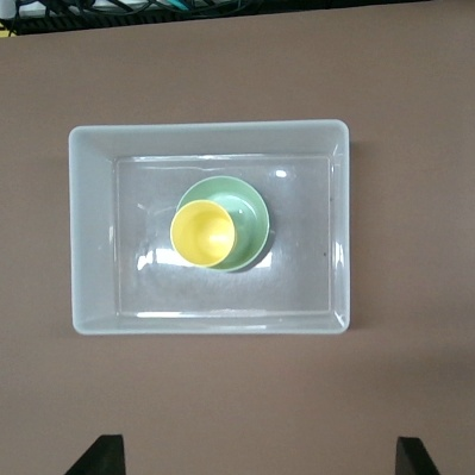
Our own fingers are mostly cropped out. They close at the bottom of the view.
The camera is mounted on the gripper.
In the wrist cam, what up/down offset separates the end effector's pointing axis from the yellow cup? Report lengths in mm. Answer in JSON. Use signs: + is up.
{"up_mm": 99}

sideways move needed to align with the yellow cup? Report lengths in mm. Answer in JSON. Use signs: + is right.
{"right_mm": -96}

Along the direction of approach, how far does the yellow cup lie ahead of the tips? Report lengths in mm. Answer in JSON.
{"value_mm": 410}

